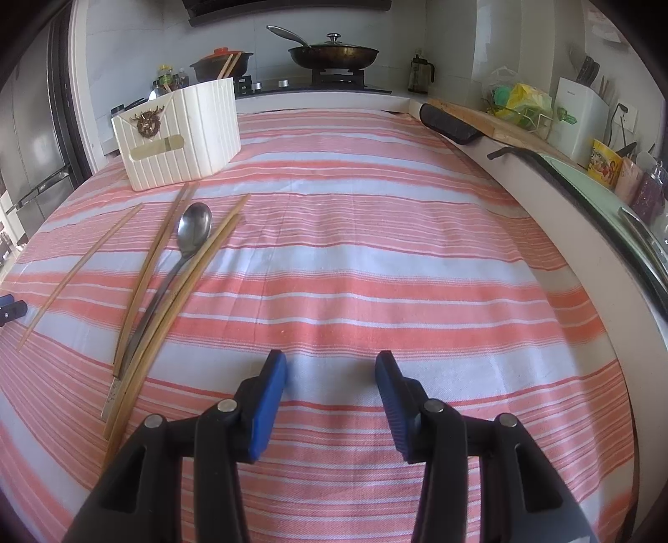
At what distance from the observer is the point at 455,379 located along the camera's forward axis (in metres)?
0.12

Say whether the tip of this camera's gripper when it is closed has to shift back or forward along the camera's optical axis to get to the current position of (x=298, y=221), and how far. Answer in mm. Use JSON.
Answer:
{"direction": "forward", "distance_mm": 74}

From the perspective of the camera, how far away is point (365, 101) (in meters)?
0.55

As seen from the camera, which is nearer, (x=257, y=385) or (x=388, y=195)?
(x=257, y=385)

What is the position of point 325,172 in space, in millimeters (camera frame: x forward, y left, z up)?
(265, 5, 130)

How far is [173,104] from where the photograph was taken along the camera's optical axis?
0.20 m

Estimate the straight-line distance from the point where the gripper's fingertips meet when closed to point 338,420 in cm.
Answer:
3.4

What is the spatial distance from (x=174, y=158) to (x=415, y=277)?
30.7 centimetres

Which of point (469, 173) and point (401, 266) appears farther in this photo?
point (469, 173)

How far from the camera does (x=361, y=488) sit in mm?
82

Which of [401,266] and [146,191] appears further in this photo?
[146,191]

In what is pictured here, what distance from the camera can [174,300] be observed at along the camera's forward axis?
148 mm

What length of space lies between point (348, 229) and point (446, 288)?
8.5 cm

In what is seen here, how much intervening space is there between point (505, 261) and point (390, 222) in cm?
10.3

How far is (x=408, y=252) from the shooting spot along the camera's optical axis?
0.18 m

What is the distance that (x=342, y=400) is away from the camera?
11.0 centimetres

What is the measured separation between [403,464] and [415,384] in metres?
0.04

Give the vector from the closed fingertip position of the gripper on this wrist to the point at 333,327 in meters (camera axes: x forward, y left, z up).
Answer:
(0.007, -0.001, 0.016)

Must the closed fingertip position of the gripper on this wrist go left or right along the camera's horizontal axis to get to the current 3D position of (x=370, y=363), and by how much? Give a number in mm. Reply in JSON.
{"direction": "right", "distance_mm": 19}

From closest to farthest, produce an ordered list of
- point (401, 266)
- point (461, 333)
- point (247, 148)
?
1. point (461, 333)
2. point (401, 266)
3. point (247, 148)

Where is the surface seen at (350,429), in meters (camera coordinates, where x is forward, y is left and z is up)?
(0.101, -0.009, -0.062)

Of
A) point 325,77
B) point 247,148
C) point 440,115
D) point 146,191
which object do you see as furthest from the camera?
point 325,77

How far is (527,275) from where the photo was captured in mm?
163

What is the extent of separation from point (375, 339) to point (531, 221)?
0.25m

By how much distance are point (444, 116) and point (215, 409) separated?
1.768ft

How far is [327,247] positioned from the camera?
17.9cm

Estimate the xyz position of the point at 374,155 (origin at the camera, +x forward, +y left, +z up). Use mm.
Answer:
(306, -59, 178)
